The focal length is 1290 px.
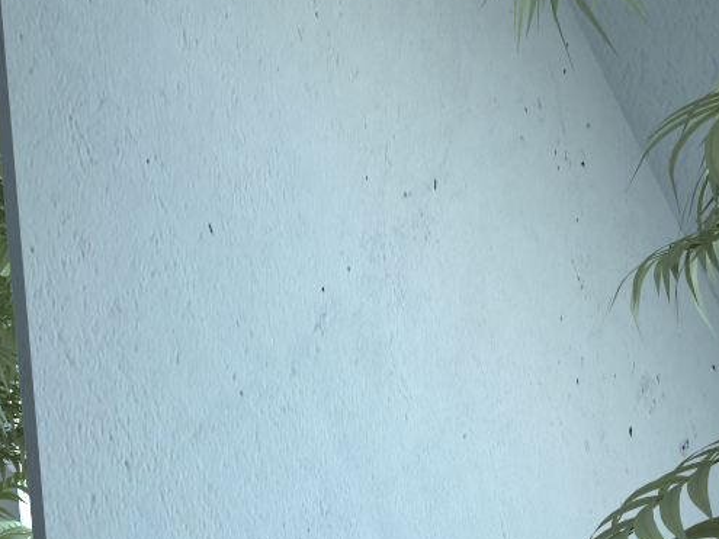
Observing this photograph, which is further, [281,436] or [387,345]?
[387,345]

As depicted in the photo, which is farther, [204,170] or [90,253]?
[204,170]

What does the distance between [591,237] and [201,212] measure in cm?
87

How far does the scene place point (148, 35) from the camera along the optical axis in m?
1.69

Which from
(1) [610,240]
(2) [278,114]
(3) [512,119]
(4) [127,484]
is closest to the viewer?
(4) [127,484]

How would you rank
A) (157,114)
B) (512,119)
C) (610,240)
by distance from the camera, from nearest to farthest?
1. (157,114)
2. (512,119)
3. (610,240)

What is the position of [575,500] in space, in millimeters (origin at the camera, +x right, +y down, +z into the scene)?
(370, 395, 2210)

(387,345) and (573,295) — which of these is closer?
(387,345)

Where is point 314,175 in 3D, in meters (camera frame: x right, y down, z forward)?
(-0.07, -0.13, 1.87)

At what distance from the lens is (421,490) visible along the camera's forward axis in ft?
6.39

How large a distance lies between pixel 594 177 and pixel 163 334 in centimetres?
100

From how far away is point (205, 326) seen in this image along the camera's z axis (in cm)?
170

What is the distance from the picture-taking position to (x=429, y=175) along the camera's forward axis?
2041 mm

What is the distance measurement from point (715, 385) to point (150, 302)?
1.34m

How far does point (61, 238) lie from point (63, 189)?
6 centimetres

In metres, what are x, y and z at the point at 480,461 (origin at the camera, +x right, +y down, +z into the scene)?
(0.19, 0.30, 2.05)

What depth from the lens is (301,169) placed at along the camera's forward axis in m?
1.85

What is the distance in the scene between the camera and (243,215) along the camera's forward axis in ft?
5.79

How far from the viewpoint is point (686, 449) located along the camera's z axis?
8.08ft

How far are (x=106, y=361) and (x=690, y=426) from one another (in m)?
1.31

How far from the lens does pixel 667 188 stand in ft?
8.14

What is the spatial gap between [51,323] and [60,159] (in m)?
0.20

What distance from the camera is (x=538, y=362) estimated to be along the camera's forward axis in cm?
218
